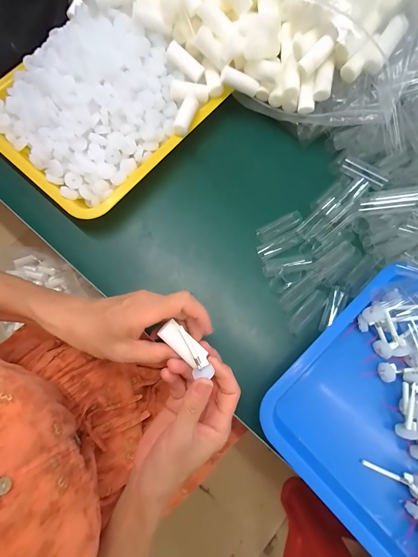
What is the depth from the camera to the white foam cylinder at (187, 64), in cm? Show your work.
Opposite edges: (168, 46), (201, 77)
Physical size across the view ≈ 6.1 cm
Size in the image = √((201 - 168)² + (77 - 46)²) = 45 px
Focal length ≈ 260 px
Depth = focal length · physical size / size in the image = 260 · 6.1 / 45 = 35.2 cm
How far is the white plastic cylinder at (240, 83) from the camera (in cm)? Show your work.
Opposite edges: (221, 72), (258, 90)
Physical size across the view ≈ 5.5 cm
Size in the image = √((258 - 221)² + (90 - 72)²) = 41 px
Depth = focal length · physical size / size in the image = 260 · 5.5 / 41 = 34.9 cm
